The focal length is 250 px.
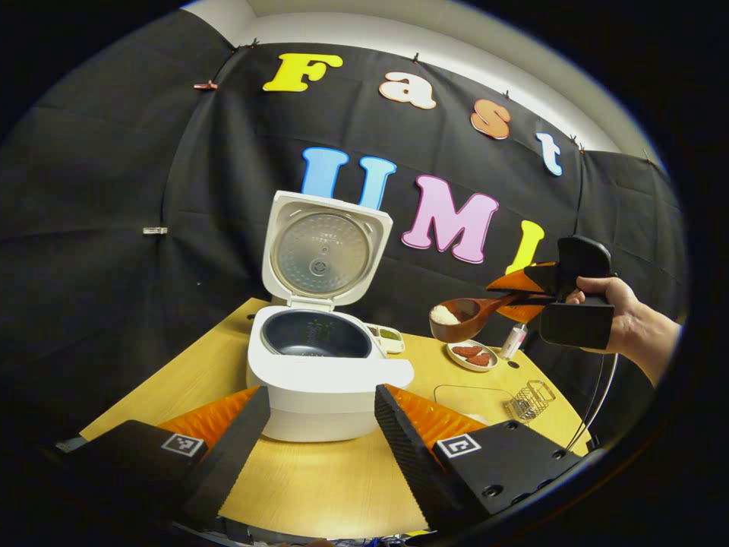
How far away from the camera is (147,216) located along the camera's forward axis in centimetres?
56.4

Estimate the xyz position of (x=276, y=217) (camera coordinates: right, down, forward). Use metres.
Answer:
(-0.158, -0.119, 0.415)

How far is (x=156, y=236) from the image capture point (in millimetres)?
634

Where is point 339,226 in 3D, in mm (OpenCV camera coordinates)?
(-46, -105, 460)

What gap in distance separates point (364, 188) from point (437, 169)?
0.31 meters

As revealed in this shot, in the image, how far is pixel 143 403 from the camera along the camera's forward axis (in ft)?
0.73

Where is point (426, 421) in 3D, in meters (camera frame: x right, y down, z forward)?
(0.036, 0.084, 0.100)

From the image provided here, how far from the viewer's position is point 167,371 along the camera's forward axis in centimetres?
33.0

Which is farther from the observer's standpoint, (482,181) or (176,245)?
(482,181)

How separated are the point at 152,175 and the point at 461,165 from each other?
1.15 metres

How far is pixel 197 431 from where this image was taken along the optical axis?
0.07 m

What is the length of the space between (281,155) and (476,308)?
82.4 centimetres

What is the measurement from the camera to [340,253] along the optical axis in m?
0.49

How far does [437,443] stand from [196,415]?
0.386ft

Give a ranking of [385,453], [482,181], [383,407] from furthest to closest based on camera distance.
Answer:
[482,181]
[385,453]
[383,407]

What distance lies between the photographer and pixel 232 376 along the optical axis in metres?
0.41

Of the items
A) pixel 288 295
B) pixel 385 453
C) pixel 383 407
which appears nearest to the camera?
pixel 383 407

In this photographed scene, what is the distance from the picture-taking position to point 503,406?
47.5 centimetres

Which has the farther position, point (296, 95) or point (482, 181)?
point (482, 181)

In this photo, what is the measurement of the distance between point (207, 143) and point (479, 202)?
1.09 meters

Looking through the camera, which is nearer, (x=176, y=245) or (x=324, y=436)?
(x=324, y=436)

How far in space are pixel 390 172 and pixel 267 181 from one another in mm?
447

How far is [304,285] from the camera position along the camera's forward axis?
1.643 feet
